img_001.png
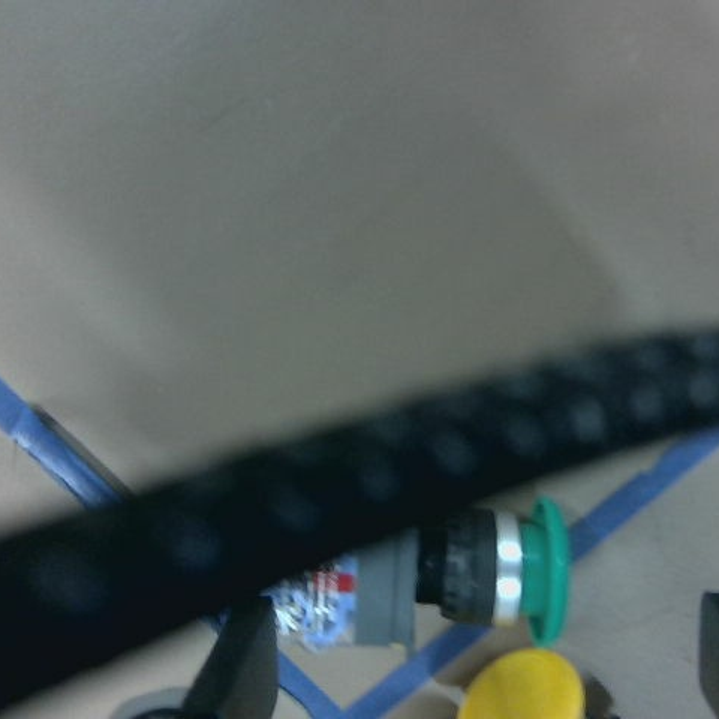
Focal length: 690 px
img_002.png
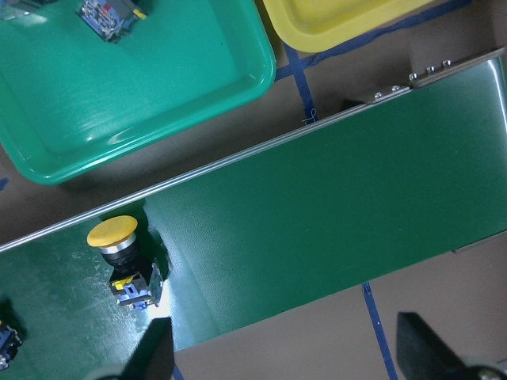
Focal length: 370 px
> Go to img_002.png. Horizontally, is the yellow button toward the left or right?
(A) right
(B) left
B
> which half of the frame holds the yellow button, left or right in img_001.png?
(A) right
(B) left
A
